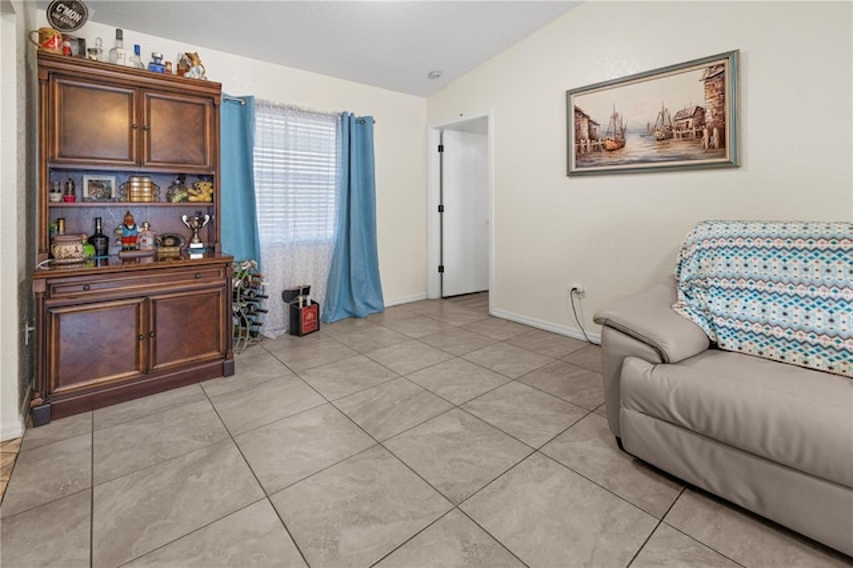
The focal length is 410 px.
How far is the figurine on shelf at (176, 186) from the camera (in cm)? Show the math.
Edge pixels: (178, 175), (178, 202)
True size: about 20.5 cm
Apparent size = 202 - 175 = 27 px
Depth = focal length * true size / apparent size = 410 * 20.5 / 27 = 311.3 cm
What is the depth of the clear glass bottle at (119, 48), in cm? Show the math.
Edge pixels: (120, 28), (117, 64)
True size: about 22.8 cm
Apparent size = sqrt((120 - 117)^2 + (64 - 28)^2) = 36 px
Depth = focal length * true size / apparent size = 410 * 22.8 / 36 = 259.7 cm
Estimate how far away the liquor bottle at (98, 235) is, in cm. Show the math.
Edge pixels: (98, 216), (98, 258)
True size: about 27.4 cm
Apparent size = 258 - 216 = 42 px
Depth = focal length * true size / apparent size = 410 * 27.4 / 42 = 267.5 cm
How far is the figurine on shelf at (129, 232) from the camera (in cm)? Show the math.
Edge pixels: (127, 210), (129, 250)
True size: about 27.6 cm
Apparent size = sqrt((129 - 127)^2 + (250 - 210)^2) = 40 px
Depth = focal length * true size / apparent size = 410 * 27.6 / 40 = 282.9 cm
